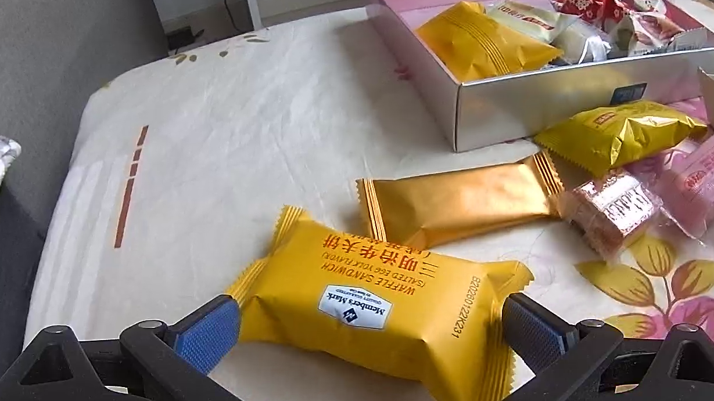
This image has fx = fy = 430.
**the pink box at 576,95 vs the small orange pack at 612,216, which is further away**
the pink box

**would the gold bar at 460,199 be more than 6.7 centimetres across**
no

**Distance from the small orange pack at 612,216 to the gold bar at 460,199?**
7 centimetres

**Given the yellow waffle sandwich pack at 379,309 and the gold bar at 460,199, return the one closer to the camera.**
the yellow waffle sandwich pack

